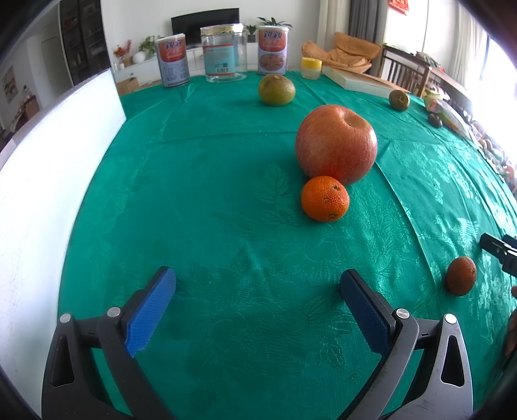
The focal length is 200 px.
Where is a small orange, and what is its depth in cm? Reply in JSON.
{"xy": [325, 200], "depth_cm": 12.1}
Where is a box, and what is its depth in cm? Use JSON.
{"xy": [126, 86], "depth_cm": 168.1}
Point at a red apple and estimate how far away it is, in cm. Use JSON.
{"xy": [334, 143], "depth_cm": 12.2}
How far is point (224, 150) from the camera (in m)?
0.187
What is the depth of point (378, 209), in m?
0.144
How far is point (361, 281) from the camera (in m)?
0.089
